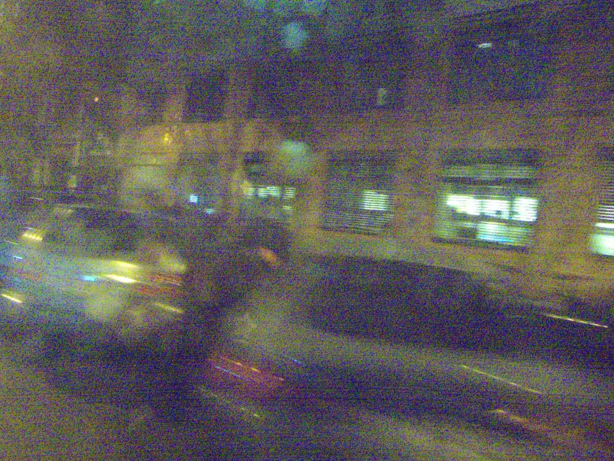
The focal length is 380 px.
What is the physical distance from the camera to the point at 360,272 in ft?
6.85

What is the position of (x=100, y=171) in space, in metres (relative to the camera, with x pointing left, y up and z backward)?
(10.04, 2.77, -18.15)

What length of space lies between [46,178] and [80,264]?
23271 millimetres

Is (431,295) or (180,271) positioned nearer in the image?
(431,295)

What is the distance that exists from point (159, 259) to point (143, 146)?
16.1 meters

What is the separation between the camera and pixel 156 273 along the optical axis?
3285 millimetres

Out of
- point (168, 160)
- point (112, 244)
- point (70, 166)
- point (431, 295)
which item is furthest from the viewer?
point (70, 166)

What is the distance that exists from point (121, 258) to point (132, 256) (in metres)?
0.10

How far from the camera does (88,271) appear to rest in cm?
322

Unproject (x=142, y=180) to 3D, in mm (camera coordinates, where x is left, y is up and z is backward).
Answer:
(7871, 2281, -17860)

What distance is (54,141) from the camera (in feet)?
71.2

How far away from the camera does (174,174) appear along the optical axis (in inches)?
645

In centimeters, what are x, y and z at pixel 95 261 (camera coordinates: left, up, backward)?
(185, -26, -324)

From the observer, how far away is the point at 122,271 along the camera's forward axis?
3255mm

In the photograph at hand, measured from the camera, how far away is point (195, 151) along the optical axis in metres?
15.9

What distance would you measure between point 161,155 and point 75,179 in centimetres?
696

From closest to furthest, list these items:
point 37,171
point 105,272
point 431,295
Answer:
1. point 431,295
2. point 105,272
3. point 37,171

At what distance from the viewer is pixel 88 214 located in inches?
144

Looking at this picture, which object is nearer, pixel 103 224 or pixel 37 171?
pixel 103 224

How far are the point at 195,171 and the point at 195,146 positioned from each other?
1030 mm

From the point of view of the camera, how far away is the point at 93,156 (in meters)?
20.0

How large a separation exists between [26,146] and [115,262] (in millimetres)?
24206
